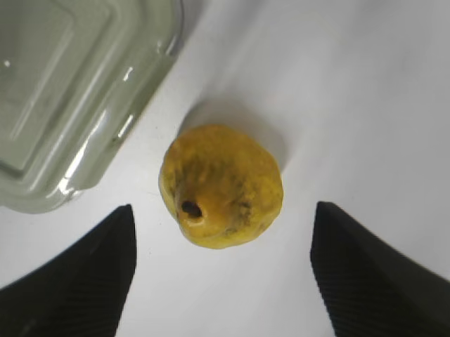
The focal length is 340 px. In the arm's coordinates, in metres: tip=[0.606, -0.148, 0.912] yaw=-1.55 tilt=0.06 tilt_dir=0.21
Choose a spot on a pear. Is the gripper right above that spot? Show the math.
Pear: pixel (221, 185)
Going straight down, the gripper lands at: (222, 159)
Gap right in the image: about 0.000 m
Gap up in the image: about -0.009 m
Image right, in the arm's axes = (cos(yaw), sin(yaw)) = (cos(-1.55), sin(-1.55)) = (0.021, -1.000)
Image up, in the arm's axes = (-sin(yaw), cos(yaw)) = (1.000, 0.021)
Move = gap right * image right + gap up * image up = 0.000 * (0.021, -1.000) + (-0.009) * (1.000, 0.021) = (-0.009, 0.000) m
Target = tip + move = (0.606, -0.148) + (-0.009, 0.000) = (0.597, -0.148) m
Distance to move = sqrt((-0.009)^2 + 0.000^2) = 0.009 m
Lined up (within 0.02 m)? 0.009 < 0.02, so yes
